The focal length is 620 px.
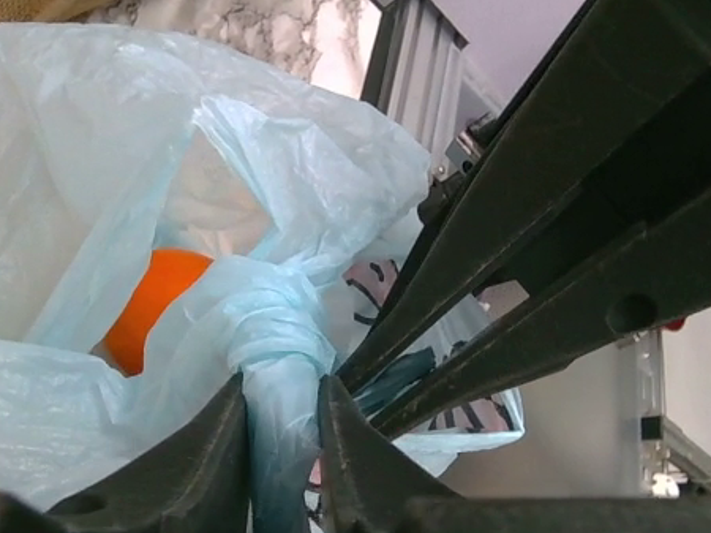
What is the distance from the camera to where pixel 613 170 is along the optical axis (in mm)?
139

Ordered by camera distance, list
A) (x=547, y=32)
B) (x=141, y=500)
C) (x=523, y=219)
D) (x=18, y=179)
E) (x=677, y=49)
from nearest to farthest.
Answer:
(x=141, y=500), (x=677, y=49), (x=523, y=219), (x=18, y=179), (x=547, y=32)

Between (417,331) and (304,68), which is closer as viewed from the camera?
(417,331)

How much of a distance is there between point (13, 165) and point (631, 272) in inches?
9.42

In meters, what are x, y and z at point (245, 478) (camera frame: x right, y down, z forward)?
(-0.019, 0.037, 0.105)

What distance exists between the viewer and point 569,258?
15.3cm

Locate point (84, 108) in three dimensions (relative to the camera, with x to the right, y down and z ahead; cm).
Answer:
(-10.7, -6.2, 24.0)

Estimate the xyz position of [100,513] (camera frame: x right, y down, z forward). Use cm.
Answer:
(-2.9, 2.8, 6.7)

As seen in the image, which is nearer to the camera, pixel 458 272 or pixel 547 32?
pixel 458 272

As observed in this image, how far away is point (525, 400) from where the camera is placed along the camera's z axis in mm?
621

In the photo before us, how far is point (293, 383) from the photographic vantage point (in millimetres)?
134

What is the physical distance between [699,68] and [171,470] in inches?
4.15

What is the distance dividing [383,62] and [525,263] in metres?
0.491

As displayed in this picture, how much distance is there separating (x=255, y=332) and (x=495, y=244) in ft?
0.195

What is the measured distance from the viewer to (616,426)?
0.749 metres

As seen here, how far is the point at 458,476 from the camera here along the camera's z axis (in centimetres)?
52.2

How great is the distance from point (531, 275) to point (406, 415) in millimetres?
48

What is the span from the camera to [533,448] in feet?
2.002

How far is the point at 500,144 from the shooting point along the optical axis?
0.133 meters

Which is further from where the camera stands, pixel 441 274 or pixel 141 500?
pixel 441 274

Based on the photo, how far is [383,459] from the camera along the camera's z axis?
9.0 cm

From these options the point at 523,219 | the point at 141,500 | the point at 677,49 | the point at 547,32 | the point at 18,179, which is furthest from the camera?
the point at 547,32

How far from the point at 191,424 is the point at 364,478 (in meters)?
0.037
